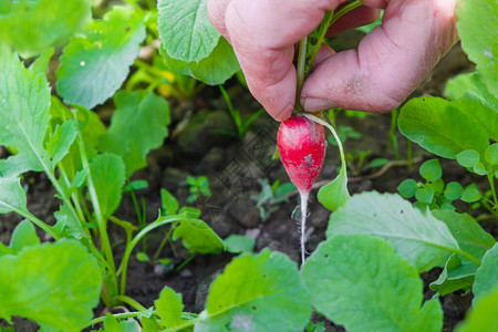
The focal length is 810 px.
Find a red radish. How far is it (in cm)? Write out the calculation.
Position in the image: (302, 157)
Edge pixels: (300, 115), (303, 261)
Apparent size = sqrt((303 - 300)**2 + (261 - 115)**2) = 146 px
Real size ~ 5.8 cm
Depth = focal length * real size / apparent size = 810 * 5.8 / 146 = 32.2 cm
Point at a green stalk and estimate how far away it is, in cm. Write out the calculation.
Position in the image: (95, 204)
Edge pixels: (73, 111), (113, 272)
Apparent size = sqrt((113 - 73)**2 + (272 - 111)**2) = 166 px
Real size ~ 7.3 cm
Depth = focal length * real size / apparent size = 810 * 7.3 / 166 = 35.6 cm
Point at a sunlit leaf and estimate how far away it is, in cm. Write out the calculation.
Position in the image: (100, 58)
Edge pixels: (66, 102), (133, 11)
Apparent size = sqrt((133 - 66)**2 + (102 - 11)**2) = 113 px
Real size ~ 5.6 cm
Depth = focal length * real size / apparent size = 810 * 5.6 / 113 = 40.1 cm
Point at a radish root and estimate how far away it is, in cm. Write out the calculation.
Position in the image: (303, 224)
Edge pixels: (302, 263), (304, 193)
Apparent size = sqrt((304 - 302)**2 + (263 - 193)**2) = 70 px
Real size ~ 3.0 cm
Depth = focal length * real size / apparent size = 810 * 3.0 / 70 = 34.7 cm
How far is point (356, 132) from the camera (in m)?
0.43
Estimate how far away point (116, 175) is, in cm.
36.8
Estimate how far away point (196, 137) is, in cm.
44.3
